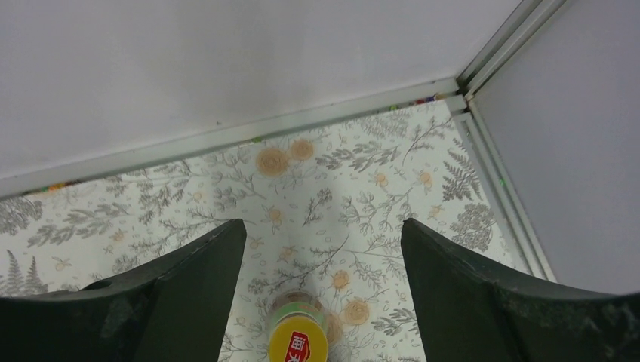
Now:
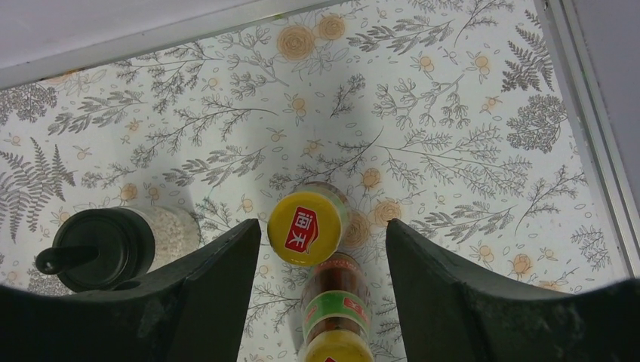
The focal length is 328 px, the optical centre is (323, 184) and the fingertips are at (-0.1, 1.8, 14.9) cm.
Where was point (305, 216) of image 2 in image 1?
[299, 339]
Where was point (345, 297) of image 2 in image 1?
out of view
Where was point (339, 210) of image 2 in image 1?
[320, 322]
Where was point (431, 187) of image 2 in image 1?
[393, 285]
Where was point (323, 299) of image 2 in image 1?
out of view
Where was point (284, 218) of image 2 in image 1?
[283, 341]
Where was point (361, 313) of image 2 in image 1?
out of view
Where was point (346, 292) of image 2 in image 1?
out of view
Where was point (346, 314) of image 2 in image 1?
out of view
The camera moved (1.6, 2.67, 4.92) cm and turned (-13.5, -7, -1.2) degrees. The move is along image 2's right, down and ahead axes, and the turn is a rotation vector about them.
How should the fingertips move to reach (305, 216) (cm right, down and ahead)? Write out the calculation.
In image 1: (299, 339)
Lens distortion: small
Without the rotation = (299, 339) rotated by (13.5, 7, 1.2) degrees = (337, 252)
Parallax in y = 252 - 216 = 36 px
Pixels from centre = 252 - 184 = 68 px
Depth = (focal length · move down - pixels from centre · move ahead) / parallax = (328 · 2.67 - 68 · 4.92) / 36 = (875.76 - 334.56) / 36 = 541.2 / 36 = 15.0 cm
Right of the camera = (x - centre x) · depth / focal length = (305 - 323) · 15.0 / 328 = -0.8 cm
Down from the camera = (y - centre y) · depth / focal length = (216 - 184) · 15.0 / 328 = 1.5 cm
Offset = (right, down, depth) - fingertips = (-0.8, 1.5, 15.0) - (-0.1, 1.8, 14.9) = (-0.7, -0.3, 0.1) cm
Between the fingers? yes
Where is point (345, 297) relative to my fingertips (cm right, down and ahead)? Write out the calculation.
In image 1: out of view, so can't triangulate
Estimated depth ≈ 19.2 cm
Right of the camera = (x - centre x) · depth / focal length = (345 - 323) · 19.2 / 328 = 1.3 cm
Down from the camera = (y - centre y) · depth / focal length = (297 - 184) · 19.2 / 328 = 6.6 cm
Offset = (right, down, depth) - fingertips = (1.3, 6.6, 19.2) - (-0.1, 1.8, 14.9) = (1.4, 4.8, 4.3) cm
Between the fingers? no
